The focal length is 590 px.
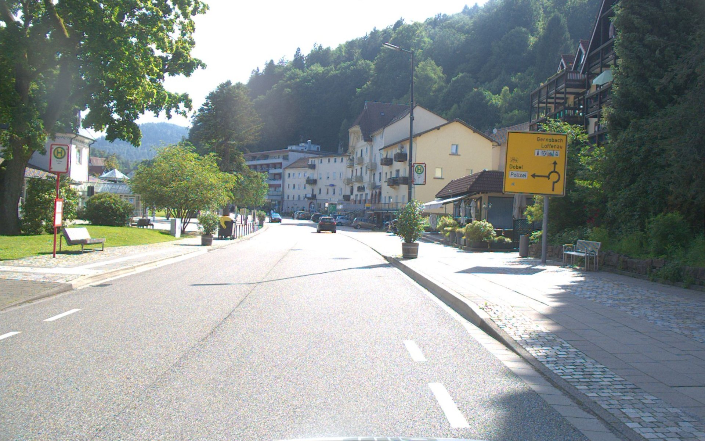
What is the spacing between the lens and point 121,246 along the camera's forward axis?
78.2 feet

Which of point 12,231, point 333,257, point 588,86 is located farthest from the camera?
point 588,86

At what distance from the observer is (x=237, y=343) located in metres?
7.30

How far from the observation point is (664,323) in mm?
8369

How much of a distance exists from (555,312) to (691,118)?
8.47m

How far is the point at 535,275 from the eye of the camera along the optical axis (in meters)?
14.5

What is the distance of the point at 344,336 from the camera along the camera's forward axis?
7.69 metres

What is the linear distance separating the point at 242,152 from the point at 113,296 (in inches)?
2527

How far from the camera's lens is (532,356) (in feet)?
21.9

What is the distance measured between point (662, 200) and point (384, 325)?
1268 cm

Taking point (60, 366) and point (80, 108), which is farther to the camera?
point (80, 108)

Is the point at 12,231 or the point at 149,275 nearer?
the point at 149,275

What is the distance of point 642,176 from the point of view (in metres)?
18.4

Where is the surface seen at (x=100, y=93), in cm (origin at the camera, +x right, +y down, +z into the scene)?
(-1439, -654, 3308)

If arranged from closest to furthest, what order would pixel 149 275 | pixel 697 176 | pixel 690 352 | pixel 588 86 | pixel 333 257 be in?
pixel 690 352, pixel 697 176, pixel 149 275, pixel 333 257, pixel 588 86

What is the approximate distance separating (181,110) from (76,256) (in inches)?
761

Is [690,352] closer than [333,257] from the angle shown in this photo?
Yes

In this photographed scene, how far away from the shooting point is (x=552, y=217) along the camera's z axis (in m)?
23.2

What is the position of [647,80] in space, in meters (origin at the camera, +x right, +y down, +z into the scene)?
(10.08, -4.53, 20.65)

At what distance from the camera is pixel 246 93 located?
75.0 meters

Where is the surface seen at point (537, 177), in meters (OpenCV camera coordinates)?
(5.99, -1.25, 19.85)

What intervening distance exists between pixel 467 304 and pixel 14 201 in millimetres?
23365

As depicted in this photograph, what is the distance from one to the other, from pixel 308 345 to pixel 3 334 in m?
4.09
